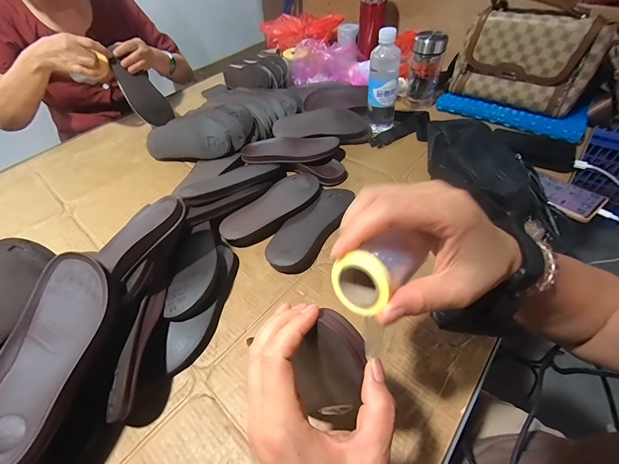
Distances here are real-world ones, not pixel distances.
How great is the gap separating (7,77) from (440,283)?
94.6 centimetres

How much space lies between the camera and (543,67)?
2.010 ft

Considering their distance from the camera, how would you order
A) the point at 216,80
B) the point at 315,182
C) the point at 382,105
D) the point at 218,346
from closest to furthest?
the point at 218,346 → the point at 315,182 → the point at 382,105 → the point at 216,80

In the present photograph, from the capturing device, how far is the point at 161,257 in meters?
0.42

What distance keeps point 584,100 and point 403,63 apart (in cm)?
40.7

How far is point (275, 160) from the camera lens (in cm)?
59.7

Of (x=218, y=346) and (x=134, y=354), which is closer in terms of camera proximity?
(x=134, y=354)

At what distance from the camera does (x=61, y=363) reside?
29.3cm

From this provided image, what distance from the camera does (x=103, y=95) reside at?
2.824 feet

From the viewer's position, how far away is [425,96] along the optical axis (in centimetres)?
80.6

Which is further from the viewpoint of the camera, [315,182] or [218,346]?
[315,182]

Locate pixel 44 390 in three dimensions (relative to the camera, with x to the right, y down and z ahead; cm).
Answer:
(-25.7, 15.4, 28.1)

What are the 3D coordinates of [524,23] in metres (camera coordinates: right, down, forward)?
(0.437, -0.423, 0.589)

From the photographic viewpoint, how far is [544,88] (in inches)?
25.02

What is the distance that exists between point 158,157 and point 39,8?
502mm

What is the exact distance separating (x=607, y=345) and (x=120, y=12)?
1228 millimetres

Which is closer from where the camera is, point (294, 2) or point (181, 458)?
point (181, 458)

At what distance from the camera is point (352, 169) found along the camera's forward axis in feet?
2.01

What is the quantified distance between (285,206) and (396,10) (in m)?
0.74

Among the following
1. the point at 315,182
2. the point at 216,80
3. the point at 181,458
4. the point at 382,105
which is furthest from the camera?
the point at 216,80

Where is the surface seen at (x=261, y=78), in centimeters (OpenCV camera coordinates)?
(-13.3, -42.3, 79.9)

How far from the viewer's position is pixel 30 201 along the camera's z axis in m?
0.61

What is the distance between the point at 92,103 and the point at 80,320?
827 millimetres
